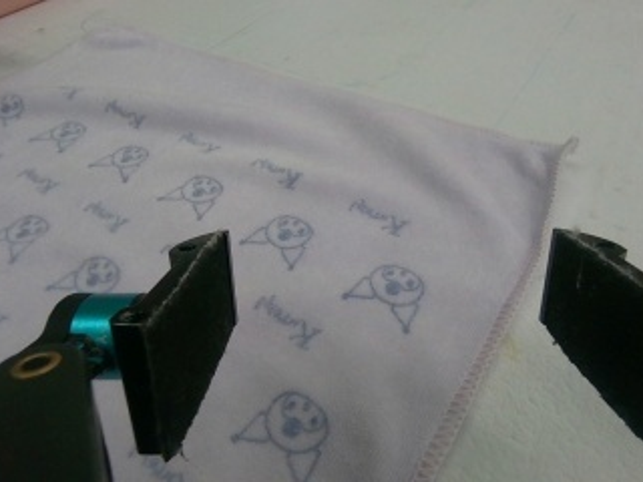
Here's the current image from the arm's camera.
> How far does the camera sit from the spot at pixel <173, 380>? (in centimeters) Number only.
7.5
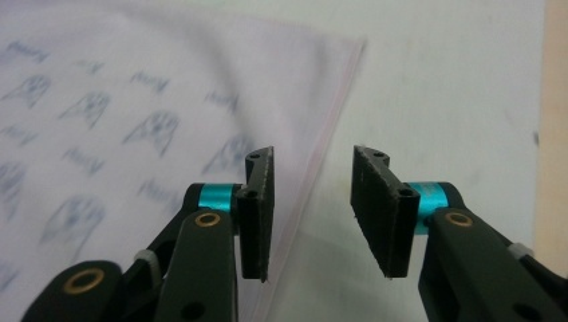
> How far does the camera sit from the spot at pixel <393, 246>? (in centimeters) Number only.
7.3
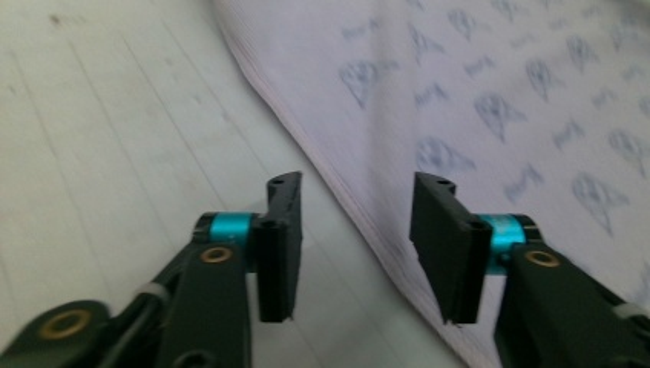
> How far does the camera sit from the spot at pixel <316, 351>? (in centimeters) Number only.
9.6
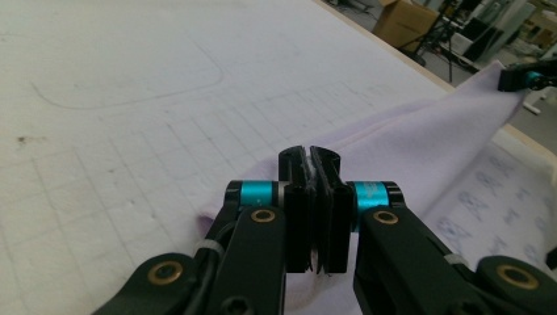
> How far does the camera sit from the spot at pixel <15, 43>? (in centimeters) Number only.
21.4
